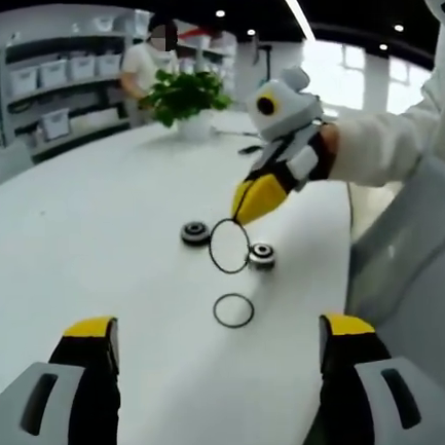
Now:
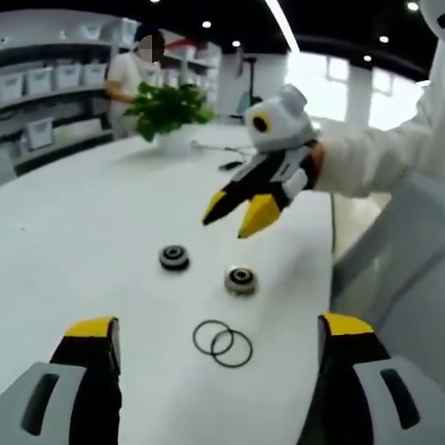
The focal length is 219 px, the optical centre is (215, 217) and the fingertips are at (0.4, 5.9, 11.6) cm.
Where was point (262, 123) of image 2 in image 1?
[269, 105]
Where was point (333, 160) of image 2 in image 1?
[348, 143]
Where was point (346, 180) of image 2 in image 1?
[365, 159]
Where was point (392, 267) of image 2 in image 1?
[407, 249]
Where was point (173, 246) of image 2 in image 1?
[194, 222]
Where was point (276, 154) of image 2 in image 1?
[287, 136]
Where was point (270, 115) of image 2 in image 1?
[276, 95]
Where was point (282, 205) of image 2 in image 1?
[288, 185]
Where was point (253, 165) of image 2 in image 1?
[272, 151]
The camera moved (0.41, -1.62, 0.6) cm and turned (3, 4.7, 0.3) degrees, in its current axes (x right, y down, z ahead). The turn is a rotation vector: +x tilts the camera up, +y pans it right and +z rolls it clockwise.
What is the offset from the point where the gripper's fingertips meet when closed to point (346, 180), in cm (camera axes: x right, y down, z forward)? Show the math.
Match in image 1: (365, 159)
Lens distortion: too large to triangulate
Depth by eye ≈ 27.3 cm
Right of the camera ≈ 19.0 cm
Down from the camera ≈ -5.4 cm
From the fingertips = (right, down, depth) − fingertips = (19.0, -5.4, 27.3) − (0.4, 5.9, 11.6) = (18.6, -11.3, 15.7) cm
Is that point where the fingertips would close? no
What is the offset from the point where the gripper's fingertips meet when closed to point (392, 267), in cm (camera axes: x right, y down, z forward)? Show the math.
Match in image 1: (407, 249)
Lens distortion: too large to triangulate
Depth by eye ≈ 19.8 cm
Right of the camera ≈ 21.6 cm
Down from the camera ≈ 6.1 cm
From the fingertips = (right, down, depth) − fingertips = (21.6, 6.1, 19.8) − (0.4, 5.9, 11.6) = (21.2, 0.2, 8.2) cm
Is that point where the fingertips would close? no
